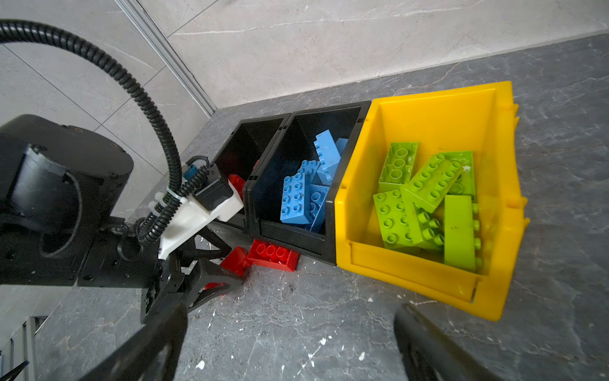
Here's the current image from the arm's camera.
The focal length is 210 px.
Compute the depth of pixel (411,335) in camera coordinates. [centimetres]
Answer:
8.1 centimeters.
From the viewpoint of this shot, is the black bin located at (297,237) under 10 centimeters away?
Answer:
No.
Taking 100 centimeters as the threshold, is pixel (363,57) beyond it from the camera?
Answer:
No.
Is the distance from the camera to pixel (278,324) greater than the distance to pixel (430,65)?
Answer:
No.
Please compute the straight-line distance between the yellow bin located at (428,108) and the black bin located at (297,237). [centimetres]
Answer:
19.4 centimeters.
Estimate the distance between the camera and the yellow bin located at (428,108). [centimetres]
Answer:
23.0 centimeters.
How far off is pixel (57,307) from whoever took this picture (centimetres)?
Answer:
48.9 centimeters.
